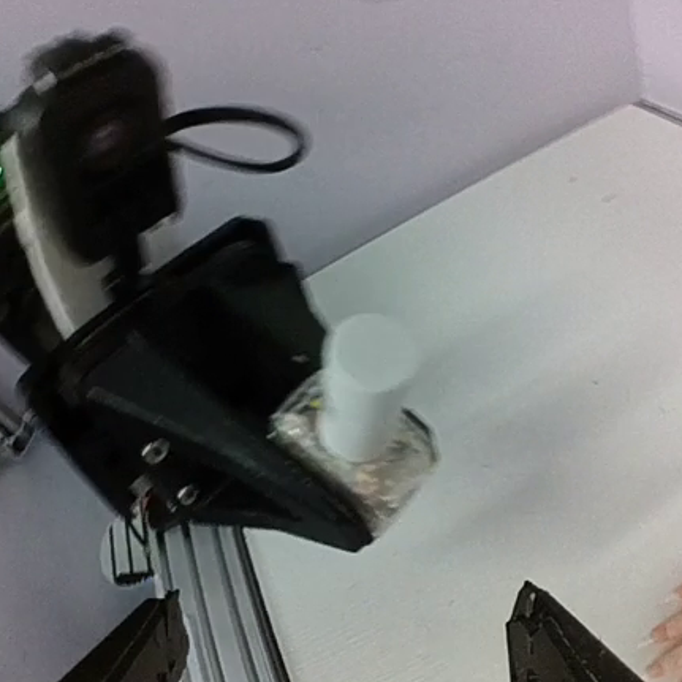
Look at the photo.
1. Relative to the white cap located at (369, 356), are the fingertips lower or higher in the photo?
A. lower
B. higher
A. lower
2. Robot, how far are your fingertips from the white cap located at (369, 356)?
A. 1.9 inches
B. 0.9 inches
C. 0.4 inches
A. 1.9 inches
